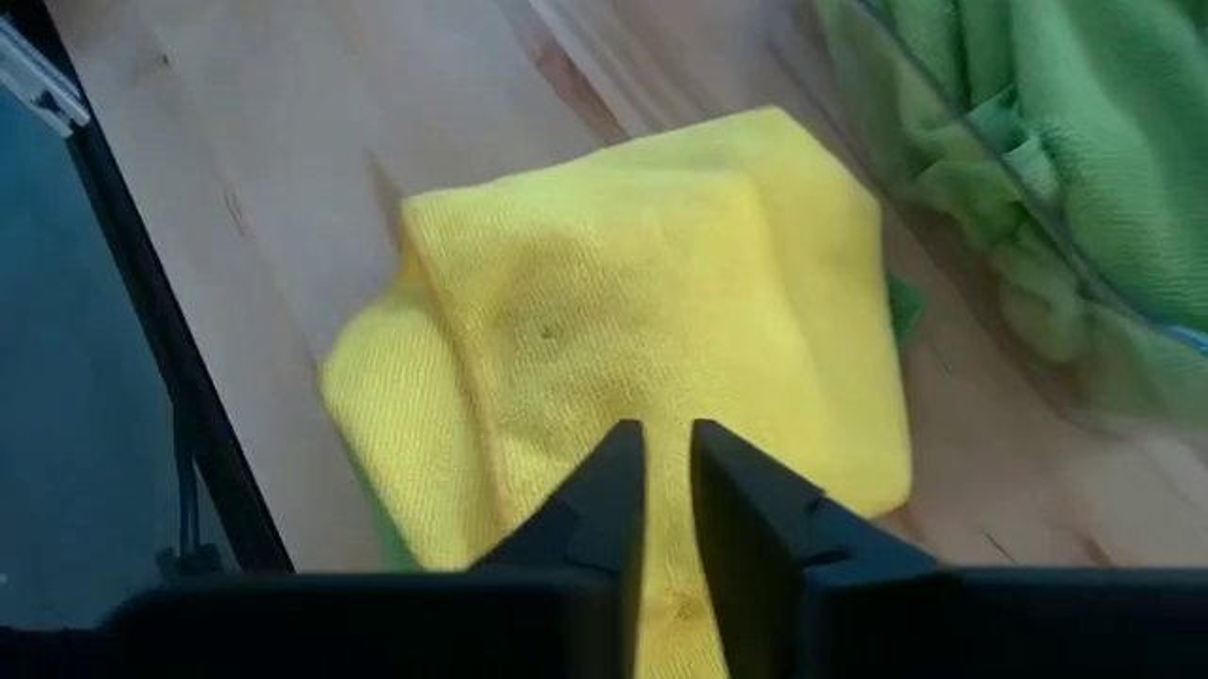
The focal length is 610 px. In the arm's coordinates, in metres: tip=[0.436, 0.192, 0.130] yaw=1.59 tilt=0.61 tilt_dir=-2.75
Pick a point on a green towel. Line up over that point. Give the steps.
Green towel: at (1071, 76)
Spot straight below the gripper: (728, 459)
Offset right in the picture ≈ 0.105 m
Offset up in the picture ≈ 0.105 m
Picture right, in the arm's axes = (cos(yaw), sin(yaw)) = (cos(1.59), sin(1.59)) = (-0.019, 1.000)
Picture up, in the arm's axes = (-sin(yaw), cos(yaw)) = (-1.000, -0.019)
Move = offset right * picture right + offset up * picture up = 0.105 * (-0.019, 1.000) + 0.105 * (-1.000, -0.019) = (-0.107, 0.103) m
New position = tip + move = (0.436, 0.192) + (-0.107, 0.103) = (0.329, 0.295) m
Distance to move = sqrt((-0.107)^2 + 0.103^2) = 0.149 m
Lined up before the move (within 0.02 m)? 0.149 >= 0.02, so no
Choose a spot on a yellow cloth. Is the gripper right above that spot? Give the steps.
Yellow cloth: at (644, 283)
Spot straight below the gripper: (728, 459)
Offset right in the picture ≈ -0.018 m
Offset up in the picture ≈ 0.050 m
Picture right, in the arm's axes = (cos(yaw), sin(yaw)) = (cos(1.59), sin(1.59)) = (-0.019, 1.000)
Picture up, in the arm's axes = (-sin(yaw), cos(yaw)) = (-1.000, -0.019)
Move = offset right * picture right + offset up * picture up = -0.018 * (-0.019, 1.000) + 0.050 * (-1.000, -0.019) = (-0.050, -0.019) m
New position = tip + move = (0.436, 0.192) + (-0.050, -0.019) = (0.386, 0.173) m
Distance to move = sqrt((-0.050)^2 + (-0.019)^2) = 0.053 m
Lined up (within 0.02 m)? 0.053 >= 0.02, so no
